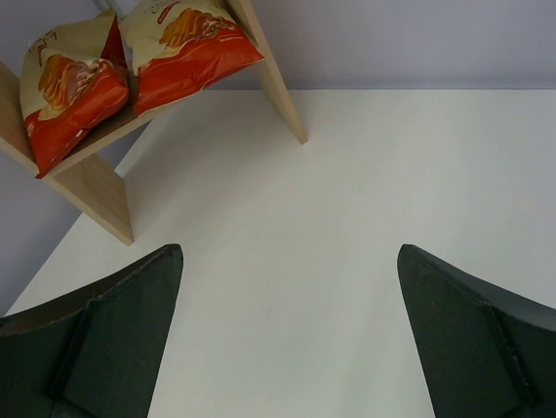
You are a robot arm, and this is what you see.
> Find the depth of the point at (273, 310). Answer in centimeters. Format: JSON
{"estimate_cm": 55.1}
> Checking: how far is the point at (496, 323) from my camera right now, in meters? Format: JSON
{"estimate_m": 0.077}
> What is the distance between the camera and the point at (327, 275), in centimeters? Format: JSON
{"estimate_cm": 55.1}
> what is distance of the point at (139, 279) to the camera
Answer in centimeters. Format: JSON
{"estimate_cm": 11.2}
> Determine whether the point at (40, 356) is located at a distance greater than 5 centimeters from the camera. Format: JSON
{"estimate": true}
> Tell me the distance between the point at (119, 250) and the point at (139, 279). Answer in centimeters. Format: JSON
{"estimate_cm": 68.0}
